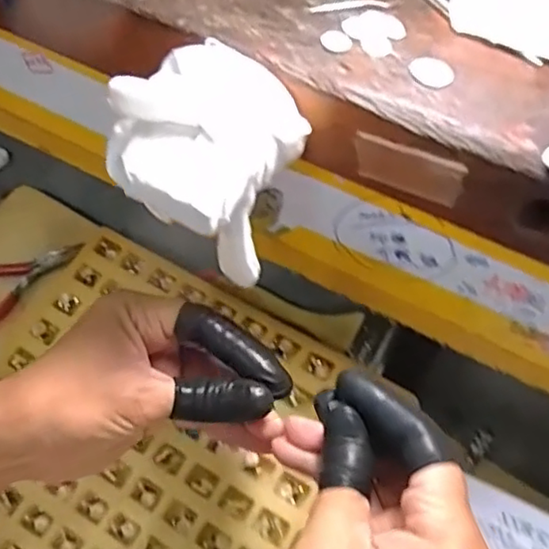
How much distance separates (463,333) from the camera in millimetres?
343

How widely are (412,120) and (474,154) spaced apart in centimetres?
2.6

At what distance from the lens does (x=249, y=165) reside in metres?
0.24

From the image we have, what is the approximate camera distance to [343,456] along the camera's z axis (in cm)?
26.7

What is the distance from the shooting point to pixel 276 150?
248 millimetres

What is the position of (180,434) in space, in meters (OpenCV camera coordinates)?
(-0.062, 0.103, 0.401)

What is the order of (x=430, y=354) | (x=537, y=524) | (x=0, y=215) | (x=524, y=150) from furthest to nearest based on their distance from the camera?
(x=0, y=215)
(x=430, y=354)
(x=537, y=524)
(x=524, y=150)

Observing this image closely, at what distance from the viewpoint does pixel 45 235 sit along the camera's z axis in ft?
1.57

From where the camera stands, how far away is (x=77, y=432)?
273 millimetres

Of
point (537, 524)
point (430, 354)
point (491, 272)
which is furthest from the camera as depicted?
point (430, 354)

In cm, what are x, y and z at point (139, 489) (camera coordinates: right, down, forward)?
(-8.7, 13.7, 39.2)

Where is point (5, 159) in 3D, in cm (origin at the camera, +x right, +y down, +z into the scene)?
(-23.6, -10.0, 53.5)

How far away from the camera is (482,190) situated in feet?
0.81

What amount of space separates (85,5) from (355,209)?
0.16m

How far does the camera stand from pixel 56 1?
29.1 cm

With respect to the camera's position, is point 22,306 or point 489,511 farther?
point 22,306

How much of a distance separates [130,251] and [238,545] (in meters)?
0.22

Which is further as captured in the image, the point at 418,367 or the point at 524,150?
the point at 418,367

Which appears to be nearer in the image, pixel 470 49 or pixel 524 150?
pixel 524 150

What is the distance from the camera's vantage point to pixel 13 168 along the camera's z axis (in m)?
0.53

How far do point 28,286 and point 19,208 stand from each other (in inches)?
2.94

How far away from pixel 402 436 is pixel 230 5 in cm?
19.5

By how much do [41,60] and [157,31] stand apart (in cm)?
11.4
